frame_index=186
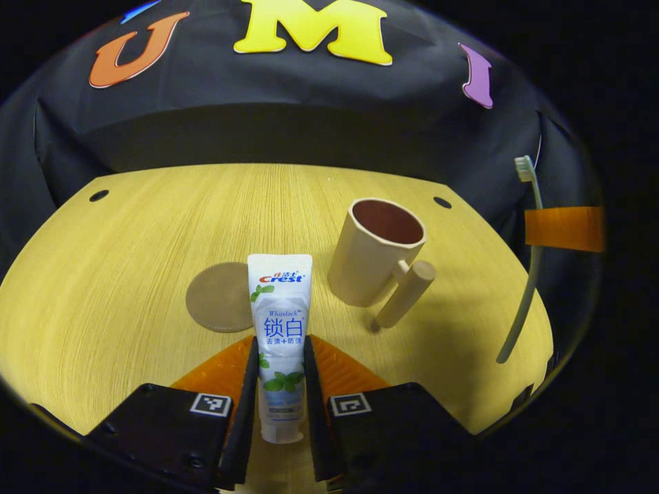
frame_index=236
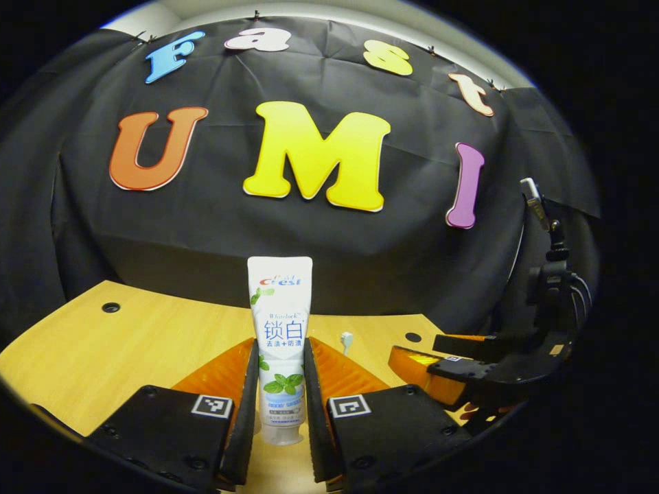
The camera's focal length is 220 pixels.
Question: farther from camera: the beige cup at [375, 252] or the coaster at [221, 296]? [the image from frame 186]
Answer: The more distant is the coaster.

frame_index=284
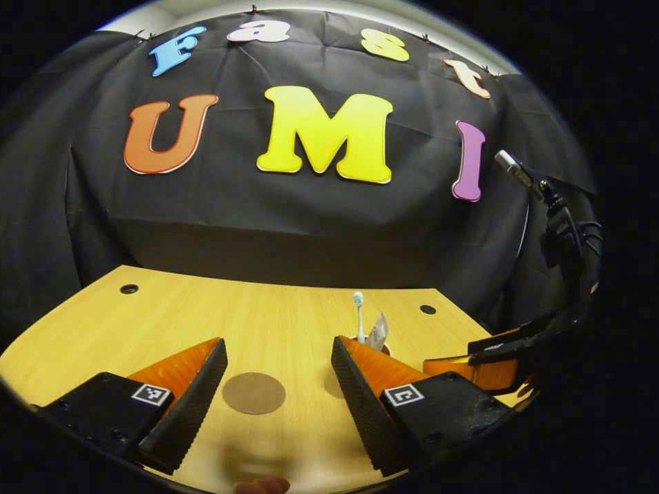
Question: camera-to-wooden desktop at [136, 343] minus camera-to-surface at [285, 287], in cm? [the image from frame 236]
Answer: It's 12.3 centimetres deeper.

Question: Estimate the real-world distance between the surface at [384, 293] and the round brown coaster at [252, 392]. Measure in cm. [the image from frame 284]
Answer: Around 44.9 centimetres, point to point.

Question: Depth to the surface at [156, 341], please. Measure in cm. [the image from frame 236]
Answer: 28.2 centimetres.

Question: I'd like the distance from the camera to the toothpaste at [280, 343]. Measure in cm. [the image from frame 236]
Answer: Approximately 11.7 centimetres.

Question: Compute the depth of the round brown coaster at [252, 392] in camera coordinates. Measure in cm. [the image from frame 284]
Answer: Close to 22.1 centimetres.

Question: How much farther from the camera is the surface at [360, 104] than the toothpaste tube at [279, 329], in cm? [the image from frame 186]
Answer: By about 24.9 centimetres.

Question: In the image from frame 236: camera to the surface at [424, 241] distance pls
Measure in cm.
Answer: Maybe 56.9 centimetres.

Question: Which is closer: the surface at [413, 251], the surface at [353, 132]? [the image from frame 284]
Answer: I'd say the surface at [353, 132].

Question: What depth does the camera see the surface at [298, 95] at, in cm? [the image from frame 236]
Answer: Close to 42.9 centimetres.

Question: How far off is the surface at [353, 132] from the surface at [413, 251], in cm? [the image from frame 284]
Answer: That's roughly 39.9 centimetres.

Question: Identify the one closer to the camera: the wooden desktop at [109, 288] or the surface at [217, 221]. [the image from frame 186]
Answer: The wooden desktop at [109, 288], I think.

